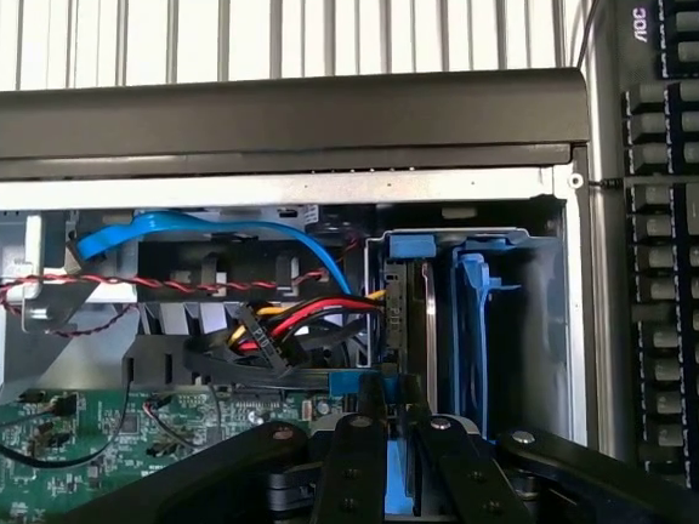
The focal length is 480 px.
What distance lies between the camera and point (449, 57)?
34.6 centimetres

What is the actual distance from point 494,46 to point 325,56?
124 millimetres

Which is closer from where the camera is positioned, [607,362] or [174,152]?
[174,152]

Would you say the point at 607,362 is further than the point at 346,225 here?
Yes

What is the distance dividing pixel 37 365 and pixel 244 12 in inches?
11.10

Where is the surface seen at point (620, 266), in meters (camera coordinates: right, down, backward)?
(0.179, 0.003, -0.311)

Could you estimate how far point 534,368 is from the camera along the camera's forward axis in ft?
0.666

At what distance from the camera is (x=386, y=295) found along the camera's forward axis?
17.3cm

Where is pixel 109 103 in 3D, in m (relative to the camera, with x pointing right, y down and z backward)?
(-0.087, -0.057, -0.172)

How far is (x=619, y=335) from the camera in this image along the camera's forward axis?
0.312 meters

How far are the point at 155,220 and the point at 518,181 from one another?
5.07 inches

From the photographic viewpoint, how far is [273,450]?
98 millimetres

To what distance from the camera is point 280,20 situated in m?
0.358

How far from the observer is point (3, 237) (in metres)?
0.248

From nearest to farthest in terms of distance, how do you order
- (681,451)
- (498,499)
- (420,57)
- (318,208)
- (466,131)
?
(498,499) < (466,131) < (318,208) < (681,451) < (420,57)

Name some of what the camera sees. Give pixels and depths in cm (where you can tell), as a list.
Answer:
- blue flat cable [163,222]
- black keyboard [681,208]: 28.6 cm
- disk [404,329]: 17.5 cm

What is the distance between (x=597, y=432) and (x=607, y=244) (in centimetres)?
19.7

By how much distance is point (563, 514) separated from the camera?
0.092 metres
